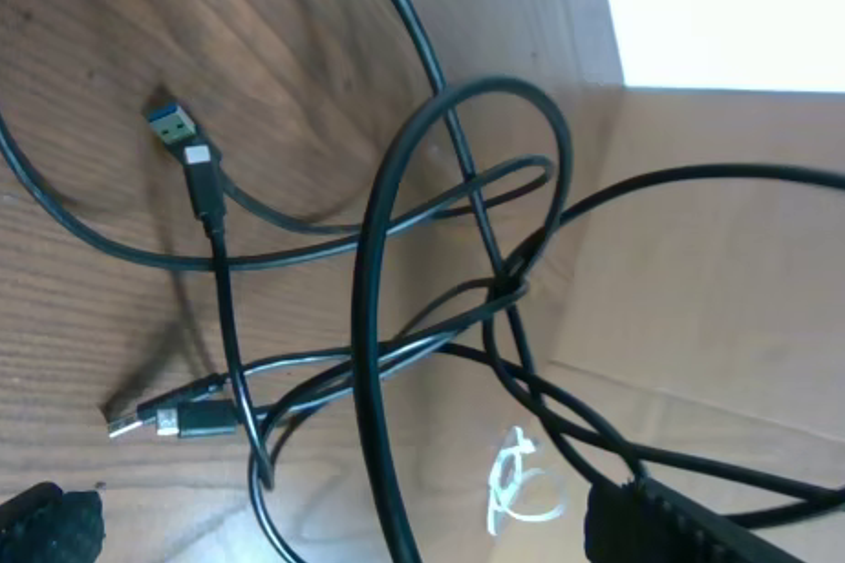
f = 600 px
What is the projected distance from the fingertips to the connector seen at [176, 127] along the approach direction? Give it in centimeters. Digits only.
14.7
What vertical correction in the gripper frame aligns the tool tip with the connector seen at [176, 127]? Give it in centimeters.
up 3.7
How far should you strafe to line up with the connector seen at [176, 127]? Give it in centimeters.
left 6.0
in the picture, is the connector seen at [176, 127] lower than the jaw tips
no
